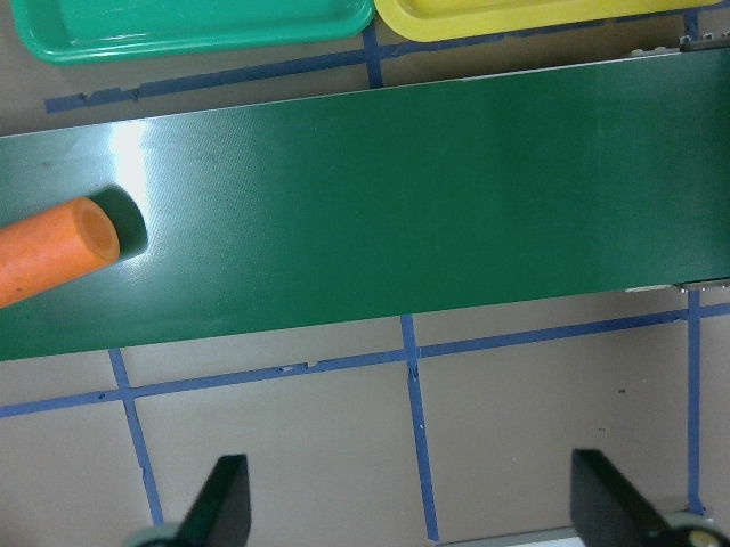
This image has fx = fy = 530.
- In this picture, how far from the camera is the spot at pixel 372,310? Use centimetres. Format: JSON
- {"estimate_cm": 36.0}
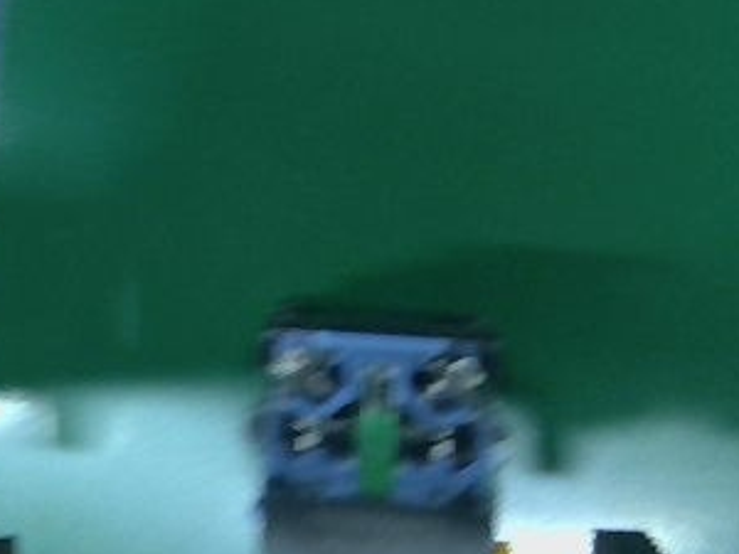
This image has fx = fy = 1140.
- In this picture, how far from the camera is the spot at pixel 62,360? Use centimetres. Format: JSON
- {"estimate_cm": 18.3}
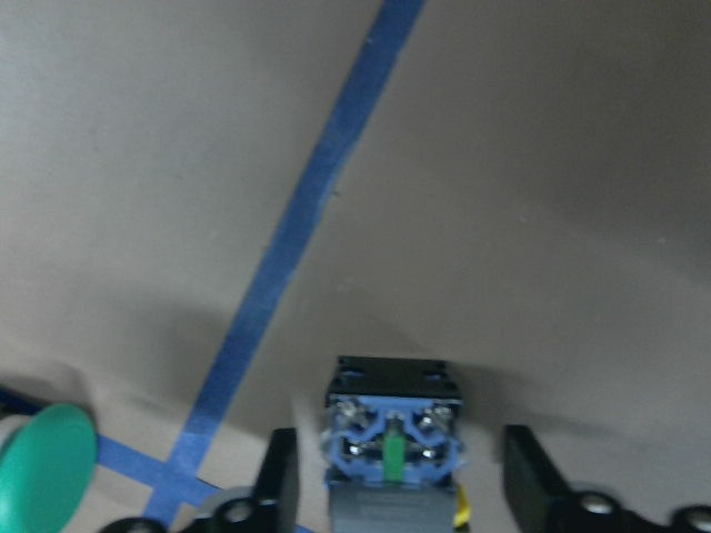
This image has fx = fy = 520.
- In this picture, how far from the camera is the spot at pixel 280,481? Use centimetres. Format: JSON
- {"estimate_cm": 11.4}
